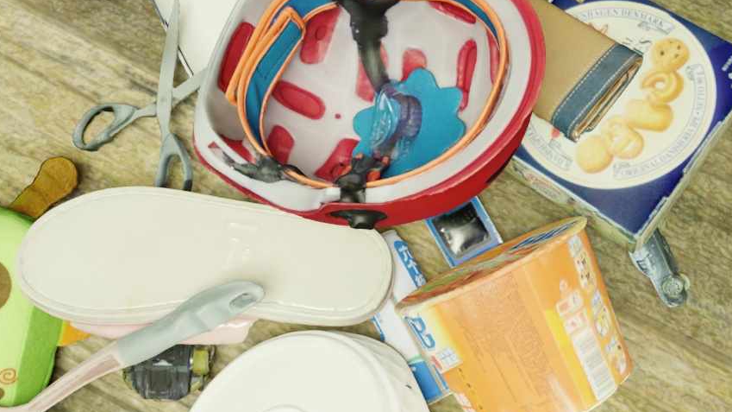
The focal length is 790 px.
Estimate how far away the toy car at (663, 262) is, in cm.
65.5
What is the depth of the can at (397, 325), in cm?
62.9
